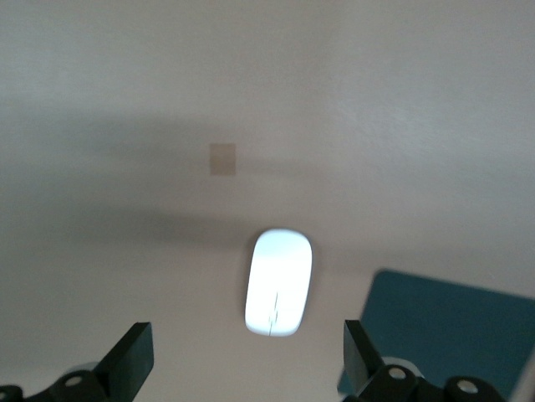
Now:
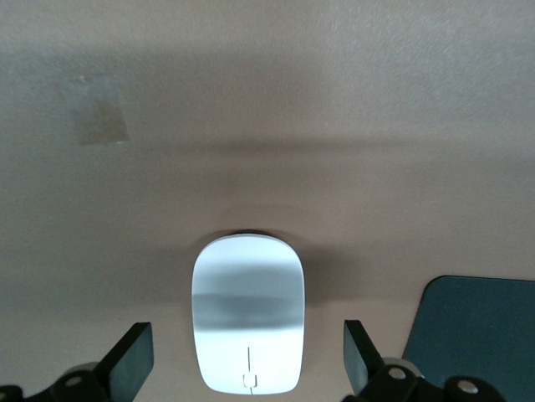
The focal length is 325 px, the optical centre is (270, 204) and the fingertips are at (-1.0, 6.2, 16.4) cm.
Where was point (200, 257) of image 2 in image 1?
[259, 239]
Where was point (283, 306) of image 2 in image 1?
[299, 273]
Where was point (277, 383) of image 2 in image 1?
[288, 322]
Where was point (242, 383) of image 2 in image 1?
[268, 317]
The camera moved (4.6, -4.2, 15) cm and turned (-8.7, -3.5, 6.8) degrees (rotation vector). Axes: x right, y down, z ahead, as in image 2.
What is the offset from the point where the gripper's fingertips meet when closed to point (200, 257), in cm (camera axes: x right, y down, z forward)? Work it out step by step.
In image 1: (259, 239)
Lens distortion: small
Corrected for the turn = (259, 239) rotated by (8.7, 3.5, -6.8) degrees = (280, 189)
Parallax in x = 280 − 200 = 80 px
Pixels from centre = 280 − 270 = 10 px
Depth = (focal length × move right − pixels from centre × move ahead) ÷ parallax = (325 × 4.6 − 10 × 15) ÷ 80 = (1495 − 150) ÷ 80 = 1345 ÷ 80 = 16.8 cm
Right of the camera = (x − centre x) × depth ÷ focal length = (200 − 270) × 16.8 ÷ 325 = -3.6 cm
Down from the camera = (y − centre y) × depth ÷ focal length = (257 − 204) × 16.8 ÷ 325 = 2.7 cm
From the fingertips = (right, down, depth) − fingertips = (-3.6, 2.7, 16.8) − (-1.0, 6.2, 16.4) = (-2.6, -3.5, 0.4) cm
If I closed now, would that point be between the fingertips? no
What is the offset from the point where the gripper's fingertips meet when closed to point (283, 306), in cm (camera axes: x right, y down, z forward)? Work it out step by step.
In image 1: (299, 273)
Lens distortion: small
Corrected for the turn = (299, 273) rotated by (8.7, 3.5, -6.8) degrees = (323, 218)
Parallax in y = 218 − 306 = -88 px
Pixels from centre = 218 − 204 = 14 px
Depth = (focal length × move down − pixels from centre × move ahead) ÷ parallax = (325 × (-4.2) − 14 × 15) ÷ (-88) = (-1365 − 210) ÷ (-88) = -1575 ÷ (-88) = 17.9 cm
Right of the camera = (x − centre x) × depth ÷ focal length = (283 − 270) × 17.9 ÷ 325 = 0.7 cm
Down from the camera = (y − centre y) × depth ÷ focal length = (306 − 204) × 17.9 ÷ 325 = 5.6 cm
From the fingertips = (right, down, depth) − fingertips = (0.7, 5.6, 17.9) − (-1.0, 6.2, 16.4) = (1.7, -0.6, 1.5) cm
If I closed now, would that point be between the fingertips? maybe
